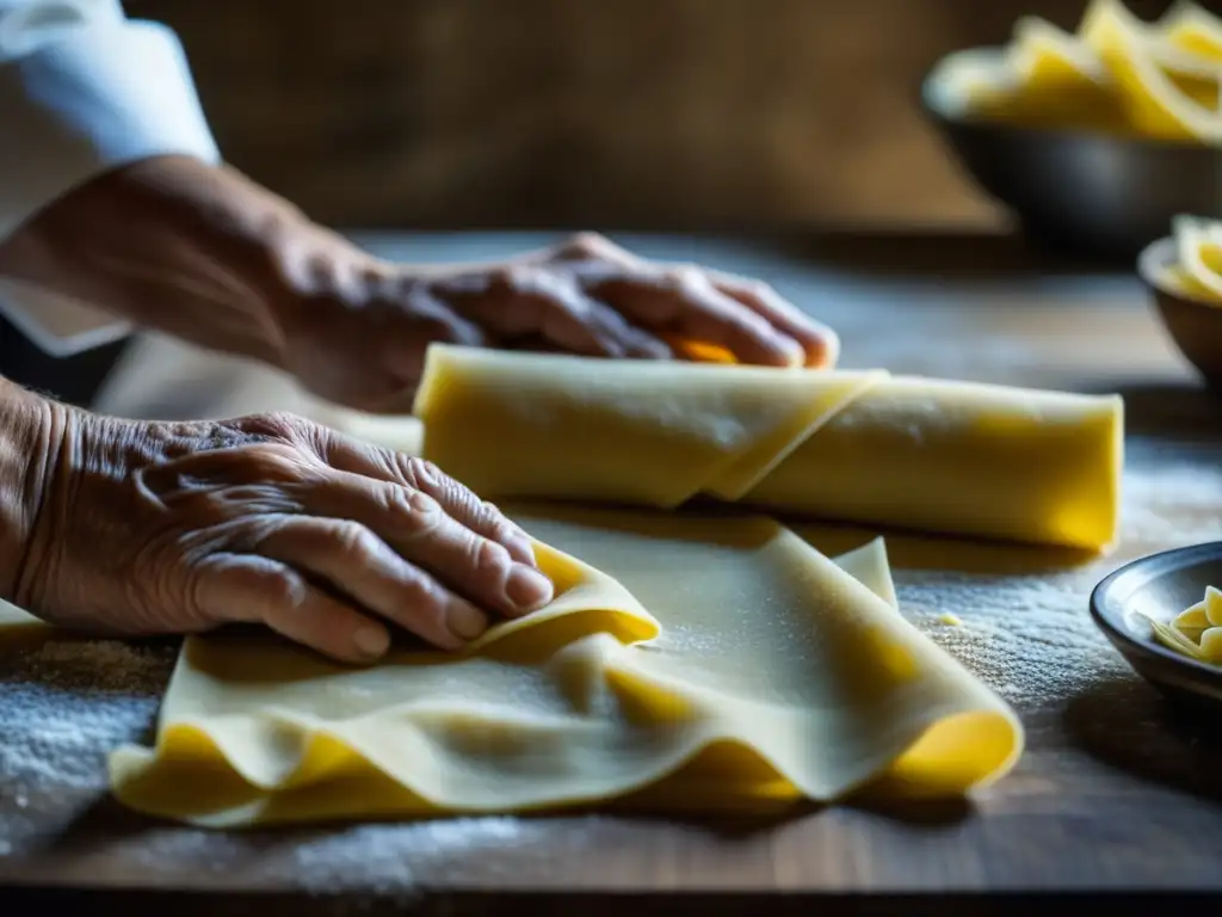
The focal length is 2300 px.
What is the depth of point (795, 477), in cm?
80.1
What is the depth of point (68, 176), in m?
0.928
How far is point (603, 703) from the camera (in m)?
0.664
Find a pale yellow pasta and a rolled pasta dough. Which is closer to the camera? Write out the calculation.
Pale yellow pasta: at (593, 697), depth ≈ 66.5 cm
Rolled pasta dough: at (777, 443), depth ≈ 79.5 cm
Compare the depths: 66.5 < 79.5
Answer: pale yellow pasta
